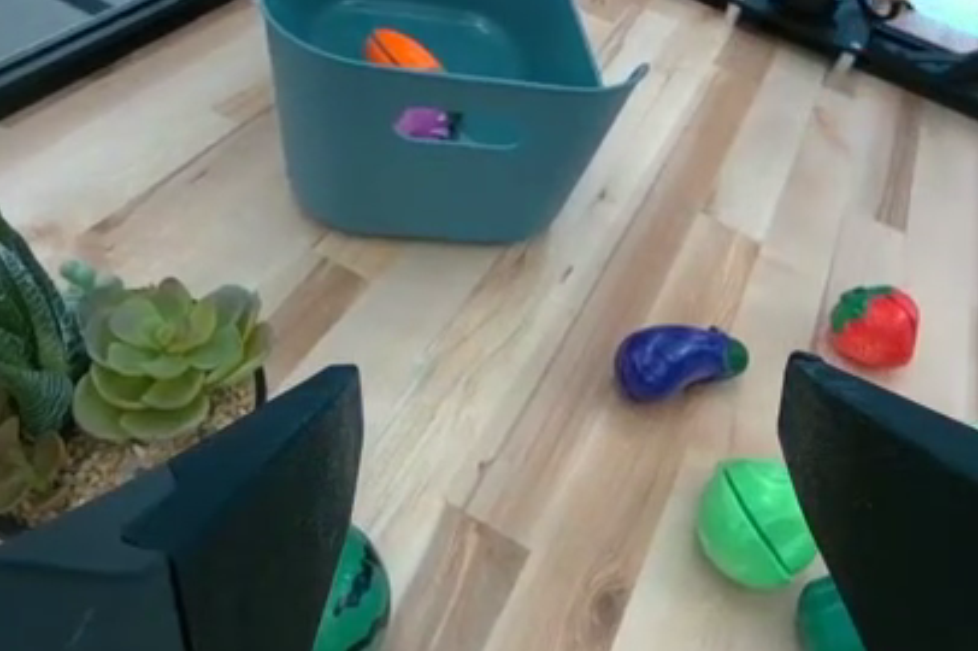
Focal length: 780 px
The magenta toy vegetable at (670, 358) measures three centimetres across.
The magenta toy vegetable at (670, 358) is at a depth of thirty-seven centimetres.
